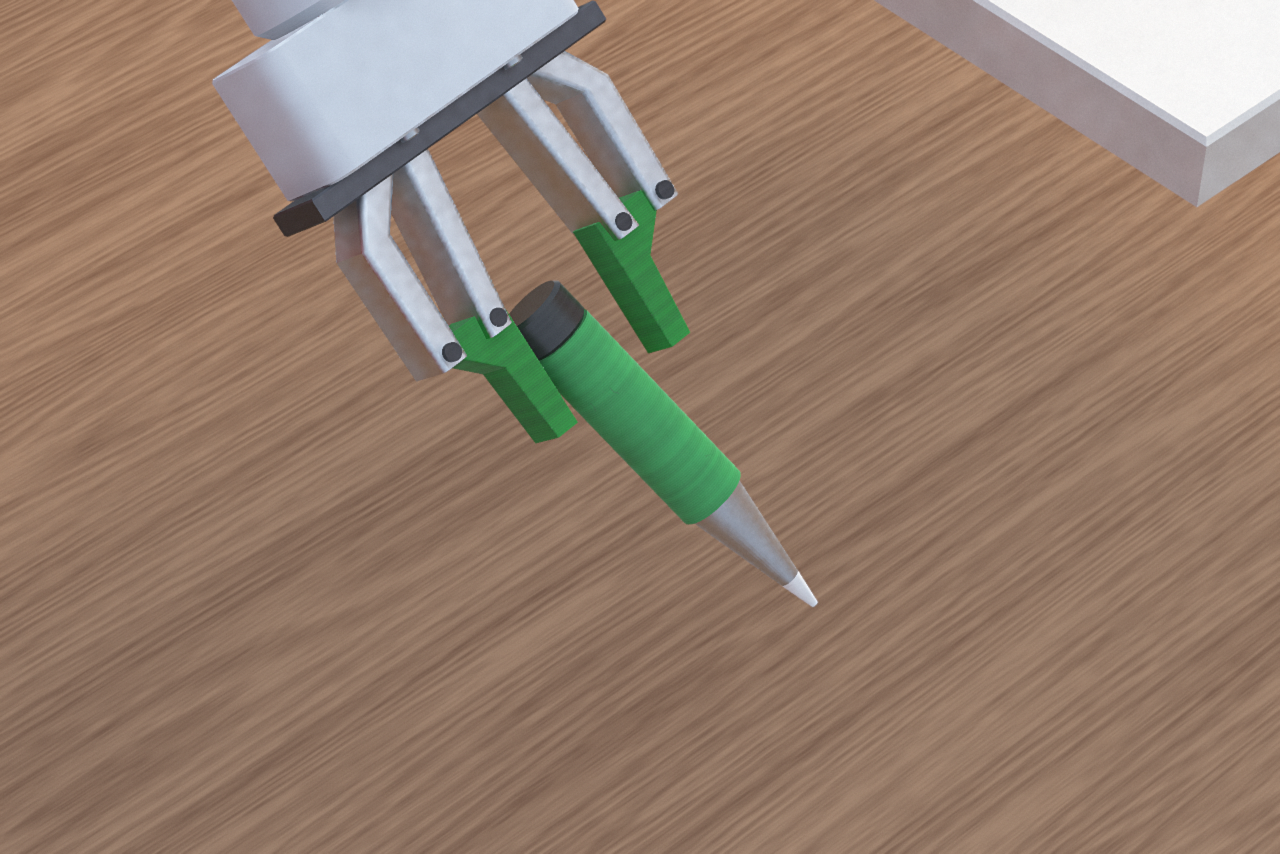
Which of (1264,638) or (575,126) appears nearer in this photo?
(575,126)

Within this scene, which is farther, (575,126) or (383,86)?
(575,126)

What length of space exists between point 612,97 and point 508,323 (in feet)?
0.211

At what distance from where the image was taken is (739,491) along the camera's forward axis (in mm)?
802

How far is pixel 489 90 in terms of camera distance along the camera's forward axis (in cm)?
77.5

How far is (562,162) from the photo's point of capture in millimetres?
786

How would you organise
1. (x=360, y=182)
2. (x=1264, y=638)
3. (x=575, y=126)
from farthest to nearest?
1. (x=1264, y=638)
2. (x=575, y=126)
3. (x=360, y=182)

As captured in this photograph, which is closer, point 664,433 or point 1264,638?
point 664,433

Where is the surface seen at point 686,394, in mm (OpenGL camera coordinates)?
(30, 21, -2125)

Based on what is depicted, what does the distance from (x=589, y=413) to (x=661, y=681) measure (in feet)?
3.856

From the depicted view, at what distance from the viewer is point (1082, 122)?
113.3 centimetres

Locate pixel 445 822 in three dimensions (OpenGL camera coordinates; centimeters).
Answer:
(-10.9, -22.2, -187.9)

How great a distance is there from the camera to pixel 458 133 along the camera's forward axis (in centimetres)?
230.9

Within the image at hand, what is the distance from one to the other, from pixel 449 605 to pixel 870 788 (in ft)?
0.923

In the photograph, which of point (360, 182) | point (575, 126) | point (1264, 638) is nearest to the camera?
point (360, 182)

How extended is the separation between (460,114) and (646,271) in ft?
0.202

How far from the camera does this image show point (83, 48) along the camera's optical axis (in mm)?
2374

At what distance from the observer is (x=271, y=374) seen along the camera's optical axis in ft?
7.011

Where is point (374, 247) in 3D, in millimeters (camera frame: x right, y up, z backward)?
(-60, 41, -757)

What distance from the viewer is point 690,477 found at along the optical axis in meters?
0.794

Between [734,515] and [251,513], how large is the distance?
1.276 metres

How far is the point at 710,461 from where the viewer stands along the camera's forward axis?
0.796 metres

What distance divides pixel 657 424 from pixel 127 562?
127.2 centimetres
